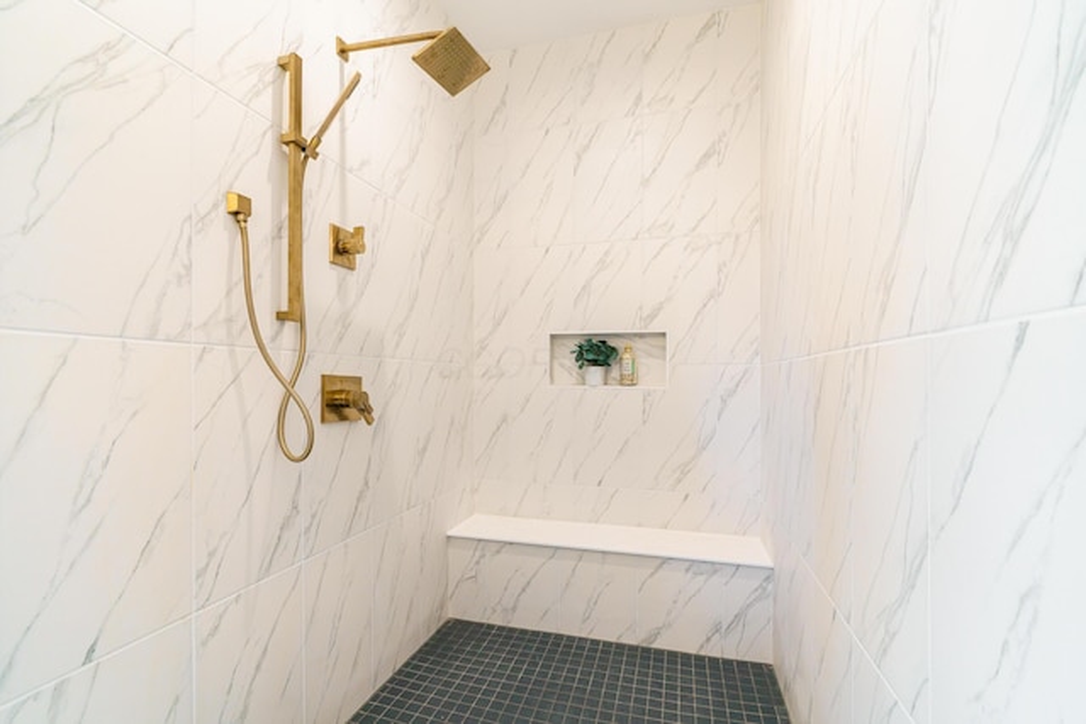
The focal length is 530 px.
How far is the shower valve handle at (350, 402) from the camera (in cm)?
149.5
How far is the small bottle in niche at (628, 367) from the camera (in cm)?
235.5
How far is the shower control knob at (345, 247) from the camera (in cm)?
150.7
